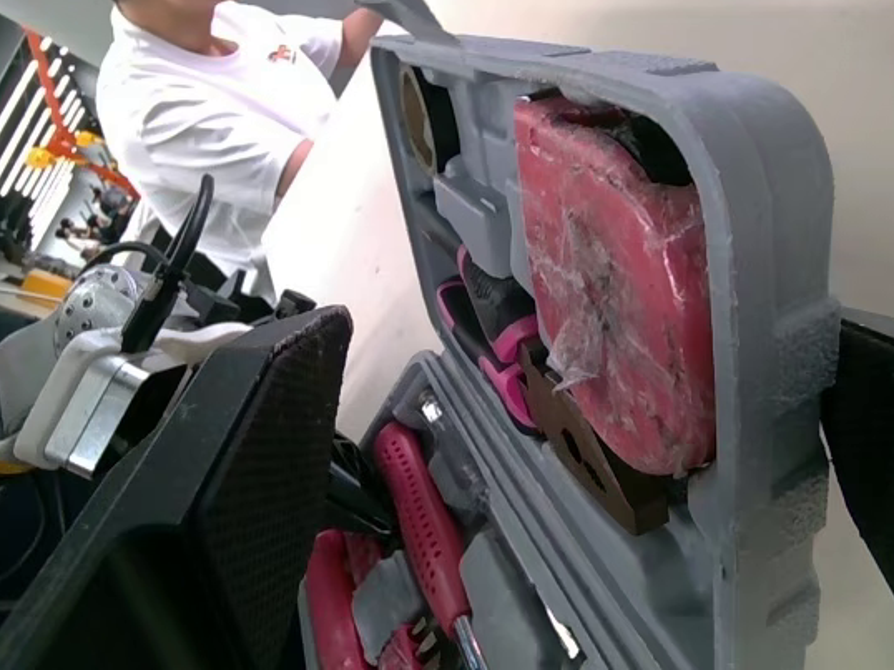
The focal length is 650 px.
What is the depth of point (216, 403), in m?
0.07
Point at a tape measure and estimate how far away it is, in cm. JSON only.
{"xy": [623, 290], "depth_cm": 9.1}
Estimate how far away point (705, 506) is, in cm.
9.3
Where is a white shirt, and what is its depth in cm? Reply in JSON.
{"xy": [213, 90], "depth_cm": 95.6}
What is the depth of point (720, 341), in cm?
7.3
